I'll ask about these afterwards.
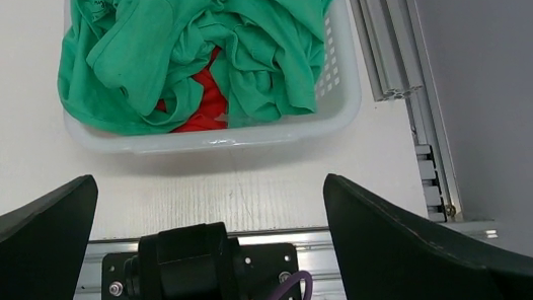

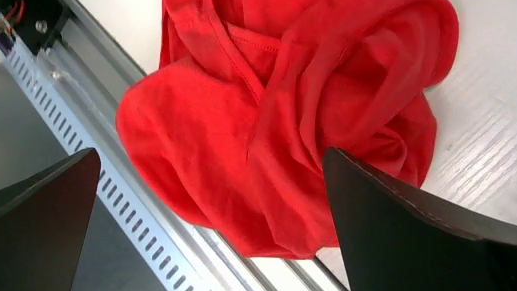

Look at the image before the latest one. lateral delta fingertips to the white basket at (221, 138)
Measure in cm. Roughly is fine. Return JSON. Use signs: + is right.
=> {"right_cm": 1}
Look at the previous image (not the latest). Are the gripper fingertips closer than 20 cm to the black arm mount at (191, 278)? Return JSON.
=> {"value": true}
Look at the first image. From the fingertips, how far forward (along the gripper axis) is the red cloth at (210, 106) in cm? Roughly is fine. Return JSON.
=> {"value_cm": 19}
